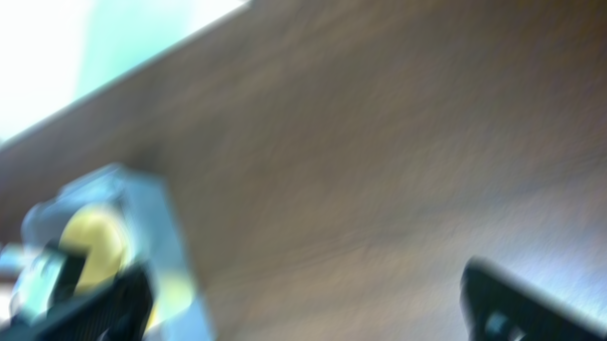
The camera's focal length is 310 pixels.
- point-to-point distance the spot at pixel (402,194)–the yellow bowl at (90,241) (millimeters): 454
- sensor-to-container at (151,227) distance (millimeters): 421
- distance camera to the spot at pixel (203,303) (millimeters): 460
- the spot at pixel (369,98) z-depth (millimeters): 425
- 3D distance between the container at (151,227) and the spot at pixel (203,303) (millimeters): 141
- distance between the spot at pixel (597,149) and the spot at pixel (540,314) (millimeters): 409
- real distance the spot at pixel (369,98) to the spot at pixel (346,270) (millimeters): 235
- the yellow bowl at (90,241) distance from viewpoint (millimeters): 453
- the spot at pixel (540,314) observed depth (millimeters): 65
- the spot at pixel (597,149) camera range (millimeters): 349
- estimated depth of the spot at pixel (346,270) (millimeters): 410
